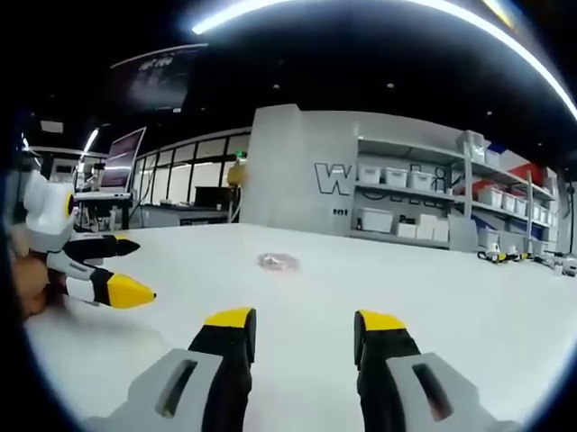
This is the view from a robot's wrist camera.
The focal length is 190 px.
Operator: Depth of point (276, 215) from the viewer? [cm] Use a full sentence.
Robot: The camera is separated from point (276, 215) by 154.0 centimetres.
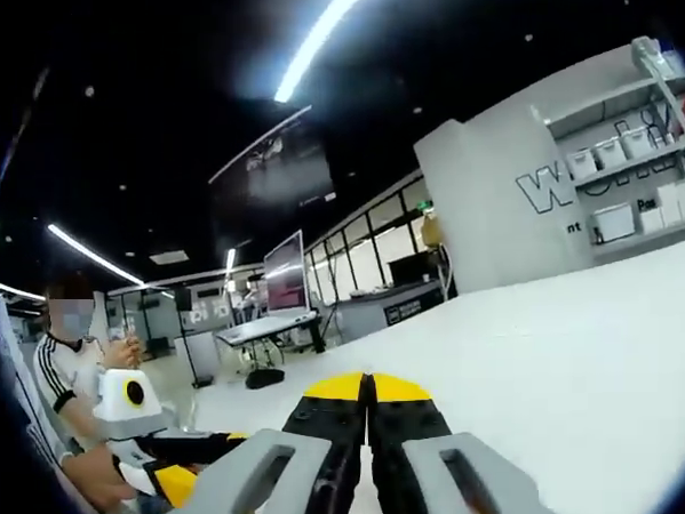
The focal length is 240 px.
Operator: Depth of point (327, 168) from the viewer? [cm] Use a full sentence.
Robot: The camera is separated from point (327, 168) by 67.1 centimetres.
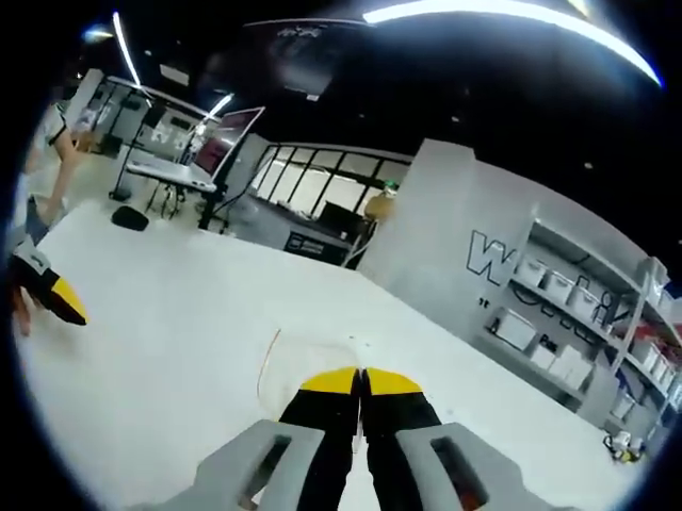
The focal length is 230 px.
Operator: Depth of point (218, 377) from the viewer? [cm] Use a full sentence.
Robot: The camera is separated from point (218, 377) by 17.6 centimetres.
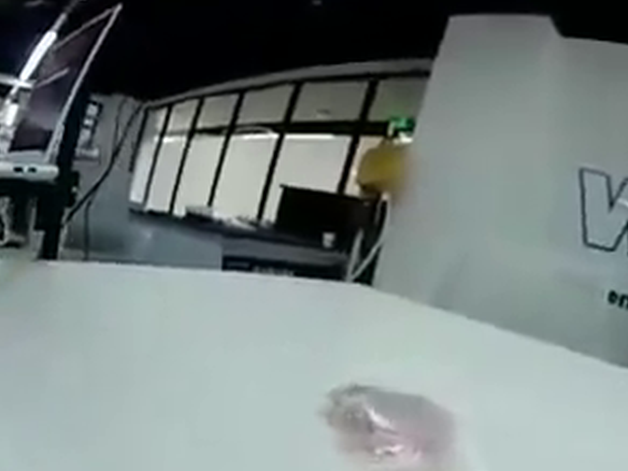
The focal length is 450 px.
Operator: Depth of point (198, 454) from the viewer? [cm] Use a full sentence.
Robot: The camera is separated from point (198, 454) by 20.4 centimetres.
